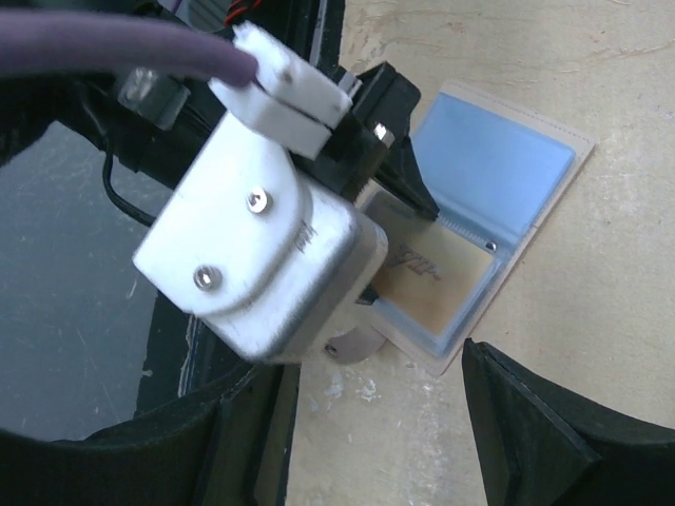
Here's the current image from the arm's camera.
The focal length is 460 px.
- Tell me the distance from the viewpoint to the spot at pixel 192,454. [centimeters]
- 7.0 centimeters from the camera.
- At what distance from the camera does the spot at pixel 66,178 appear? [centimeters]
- Its depth is about 50.5 centimeters.
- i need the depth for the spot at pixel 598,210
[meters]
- Its depth is about 0.231 meters.
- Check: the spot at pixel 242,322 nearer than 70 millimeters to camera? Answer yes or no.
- no
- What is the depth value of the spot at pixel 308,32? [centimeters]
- 37.4 centimeters or so.
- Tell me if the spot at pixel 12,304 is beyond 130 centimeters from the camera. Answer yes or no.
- no
